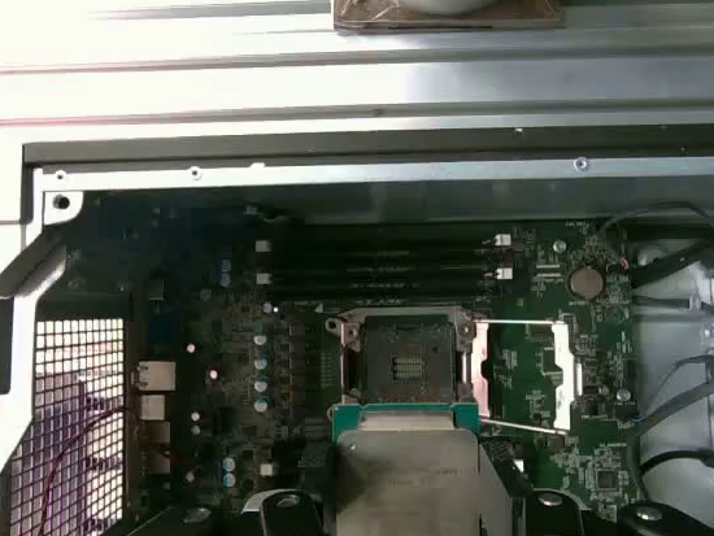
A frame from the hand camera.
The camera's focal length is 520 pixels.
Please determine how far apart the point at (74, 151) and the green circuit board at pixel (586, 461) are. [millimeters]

Close to 320mm.

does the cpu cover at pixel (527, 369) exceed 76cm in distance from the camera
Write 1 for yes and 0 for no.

0

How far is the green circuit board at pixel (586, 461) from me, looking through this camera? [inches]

The camera is 12.4in from the green circuit board at pixel (586, 461).

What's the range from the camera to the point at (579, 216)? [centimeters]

The camera is 31.7cm from the point at (579, 216).

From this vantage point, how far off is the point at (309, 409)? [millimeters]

About 325mm.

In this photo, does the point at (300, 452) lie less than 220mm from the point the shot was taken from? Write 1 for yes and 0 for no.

0

